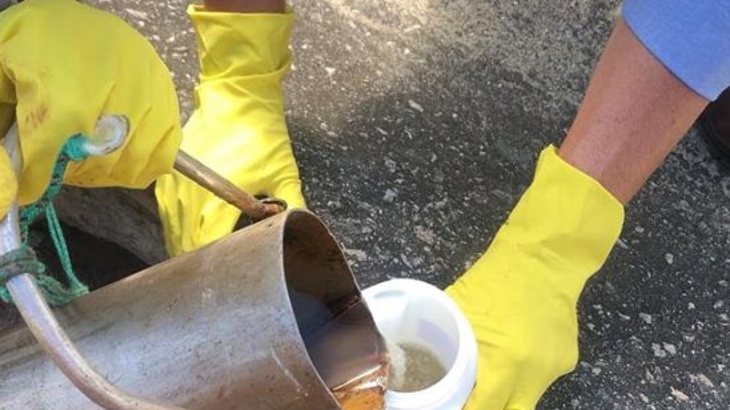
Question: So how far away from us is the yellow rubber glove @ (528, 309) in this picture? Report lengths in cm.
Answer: 103.5

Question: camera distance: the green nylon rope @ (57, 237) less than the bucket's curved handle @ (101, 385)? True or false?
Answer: False.

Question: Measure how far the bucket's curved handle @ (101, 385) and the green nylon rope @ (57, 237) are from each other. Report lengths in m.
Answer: 0.147

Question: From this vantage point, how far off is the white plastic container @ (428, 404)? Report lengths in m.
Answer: 0.937

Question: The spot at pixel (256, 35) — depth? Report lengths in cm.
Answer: 115.3

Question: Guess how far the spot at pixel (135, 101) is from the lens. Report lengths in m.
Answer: 0.841

